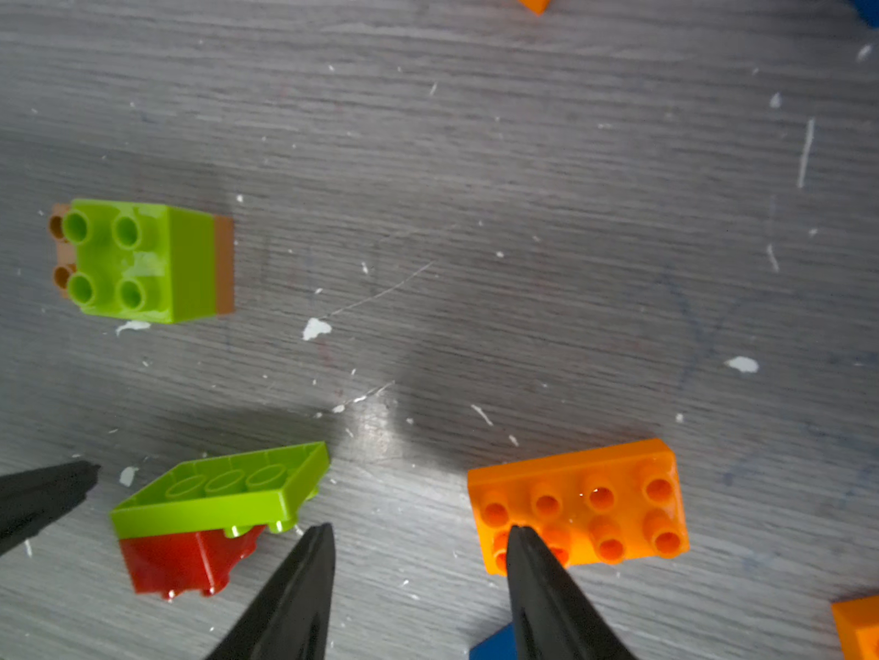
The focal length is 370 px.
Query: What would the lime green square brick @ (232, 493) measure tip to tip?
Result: around 6.3 cm
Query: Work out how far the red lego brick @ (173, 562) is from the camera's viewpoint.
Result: around 11.4 cm
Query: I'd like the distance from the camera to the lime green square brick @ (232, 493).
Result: around 11.1 cm
